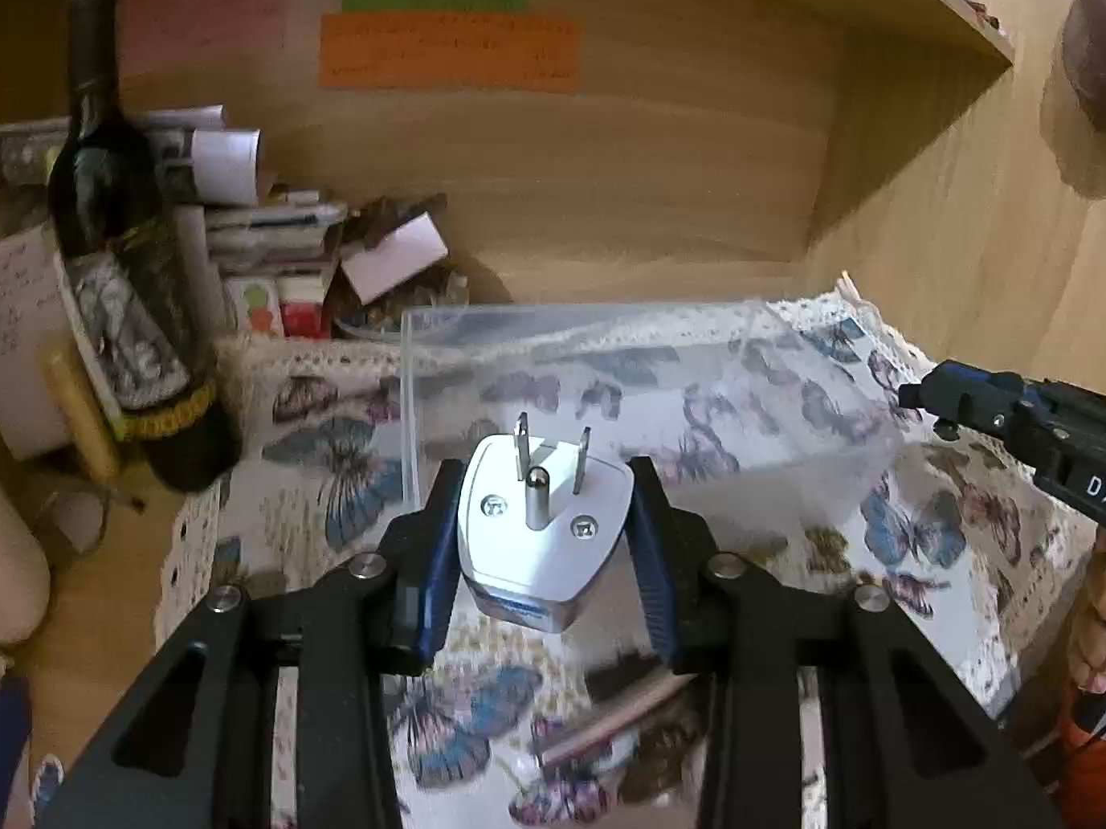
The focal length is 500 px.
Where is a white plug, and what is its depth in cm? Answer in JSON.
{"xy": [540, 508], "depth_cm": 9.5}
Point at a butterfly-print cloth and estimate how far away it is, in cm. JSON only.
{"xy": [331, 396], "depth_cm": 30.6}
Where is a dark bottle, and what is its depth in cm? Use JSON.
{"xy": [144, 349], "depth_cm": 18.8}
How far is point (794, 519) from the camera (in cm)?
24.7
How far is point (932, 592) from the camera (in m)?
0.207
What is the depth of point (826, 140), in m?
0.467
